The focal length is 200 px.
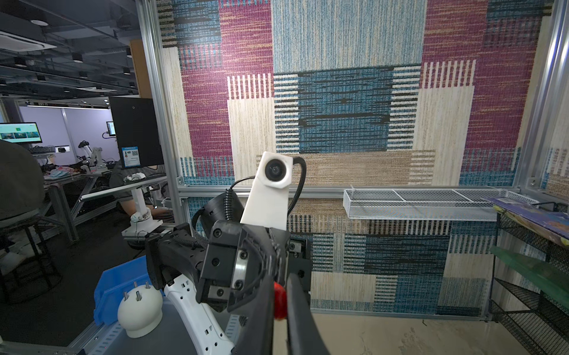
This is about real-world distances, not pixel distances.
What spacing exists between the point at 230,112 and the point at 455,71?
613 millimetres

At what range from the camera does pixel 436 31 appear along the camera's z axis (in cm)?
50.2

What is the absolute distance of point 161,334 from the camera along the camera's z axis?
625 millimetres

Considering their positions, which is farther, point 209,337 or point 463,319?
point 463,319

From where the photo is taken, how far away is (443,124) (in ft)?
1.803

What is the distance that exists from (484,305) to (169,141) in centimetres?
113.2

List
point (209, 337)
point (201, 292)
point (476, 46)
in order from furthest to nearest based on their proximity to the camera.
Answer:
point (476, 46) > point (209, 337) > point (201, 292)

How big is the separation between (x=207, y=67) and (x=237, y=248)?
1.809ft

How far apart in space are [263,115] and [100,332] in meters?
0.822

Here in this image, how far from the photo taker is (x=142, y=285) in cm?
66.2

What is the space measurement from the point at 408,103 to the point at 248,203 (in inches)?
21.67

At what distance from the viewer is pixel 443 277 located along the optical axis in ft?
2.145

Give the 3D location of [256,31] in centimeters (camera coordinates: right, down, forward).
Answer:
(-6.6, -36.1, 53.6)

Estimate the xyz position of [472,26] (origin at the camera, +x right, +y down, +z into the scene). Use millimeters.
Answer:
(473, -344, 493)

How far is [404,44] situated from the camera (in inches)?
20.22

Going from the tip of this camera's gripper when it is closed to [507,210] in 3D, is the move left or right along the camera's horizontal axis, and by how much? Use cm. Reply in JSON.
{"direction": "right", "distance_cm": 45.7}

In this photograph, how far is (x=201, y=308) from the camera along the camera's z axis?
41.8 cm

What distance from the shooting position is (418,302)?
684mm

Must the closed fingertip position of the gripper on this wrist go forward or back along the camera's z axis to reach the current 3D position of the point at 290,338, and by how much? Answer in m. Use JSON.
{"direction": "back", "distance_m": 0.027}

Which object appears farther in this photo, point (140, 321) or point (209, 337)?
point (140, 321)

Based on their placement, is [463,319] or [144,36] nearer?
[144,36]

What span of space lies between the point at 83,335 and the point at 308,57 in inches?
40.82

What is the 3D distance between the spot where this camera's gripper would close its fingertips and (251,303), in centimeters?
7.3

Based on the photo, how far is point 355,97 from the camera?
55.3 centimetres

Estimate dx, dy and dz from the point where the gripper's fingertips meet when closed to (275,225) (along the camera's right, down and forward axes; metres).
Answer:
(-0.007, -0.002, 0.115)

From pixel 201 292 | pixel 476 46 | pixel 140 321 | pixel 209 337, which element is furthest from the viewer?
pixel 140 321

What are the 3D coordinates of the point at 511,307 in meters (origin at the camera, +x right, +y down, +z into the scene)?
(0.661, 0.355, 0.573)
